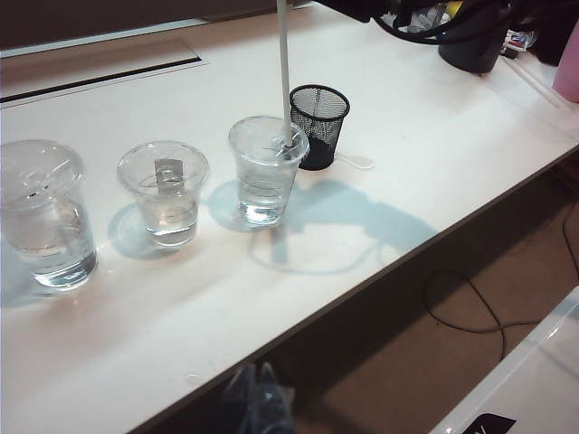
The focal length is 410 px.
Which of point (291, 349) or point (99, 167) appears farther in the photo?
point (291, 349)

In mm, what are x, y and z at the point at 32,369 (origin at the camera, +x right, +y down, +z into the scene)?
(-256, 146, 398)

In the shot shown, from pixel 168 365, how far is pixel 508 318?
1260 millimetres

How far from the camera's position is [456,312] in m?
1.34

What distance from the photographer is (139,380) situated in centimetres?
40.6

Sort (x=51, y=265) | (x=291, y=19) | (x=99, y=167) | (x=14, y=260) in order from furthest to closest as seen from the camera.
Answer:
(x=291, y=19) → (x=99, y=167) → (x=14, y=260) → (x=51, y=265)

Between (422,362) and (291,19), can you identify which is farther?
(422,362)

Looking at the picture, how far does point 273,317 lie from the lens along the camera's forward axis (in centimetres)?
47.1

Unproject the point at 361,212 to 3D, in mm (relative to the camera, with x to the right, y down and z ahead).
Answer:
(95, -8, 604)

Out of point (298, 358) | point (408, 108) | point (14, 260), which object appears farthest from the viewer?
point (298, 358)

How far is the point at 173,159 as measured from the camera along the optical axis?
0.47m

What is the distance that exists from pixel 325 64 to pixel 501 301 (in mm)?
1014

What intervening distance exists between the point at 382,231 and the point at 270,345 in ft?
0.76

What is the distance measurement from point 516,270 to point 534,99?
781 millimetres

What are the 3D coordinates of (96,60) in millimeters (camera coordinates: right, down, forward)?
(-378, -297, 776)

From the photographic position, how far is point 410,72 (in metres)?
0.92

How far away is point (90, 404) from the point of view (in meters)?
0.38

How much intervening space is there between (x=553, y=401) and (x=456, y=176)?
1.222 ft

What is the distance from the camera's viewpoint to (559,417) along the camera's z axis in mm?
421

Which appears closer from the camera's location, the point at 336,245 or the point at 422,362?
the point at 336,245

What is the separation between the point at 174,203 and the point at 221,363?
178 mm

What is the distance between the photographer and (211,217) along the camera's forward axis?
55.9 centimetres

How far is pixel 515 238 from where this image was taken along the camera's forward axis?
1.61 m
